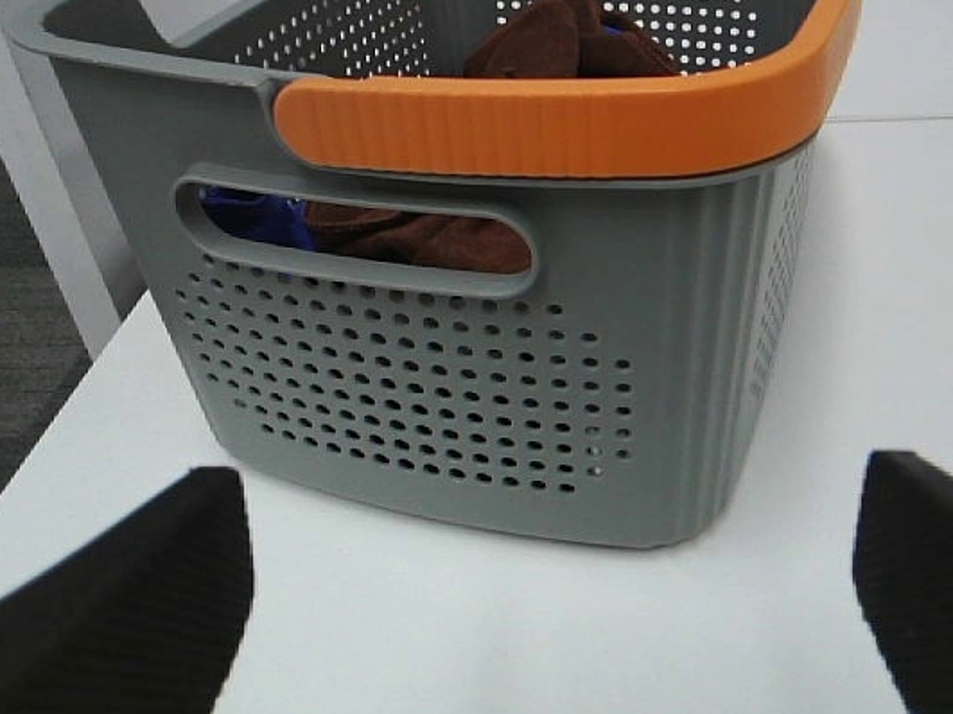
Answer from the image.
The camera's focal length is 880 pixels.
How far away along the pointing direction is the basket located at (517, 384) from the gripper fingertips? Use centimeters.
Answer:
Around 15.9 cm
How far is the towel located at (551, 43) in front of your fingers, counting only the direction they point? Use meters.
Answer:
Around 0.434 m
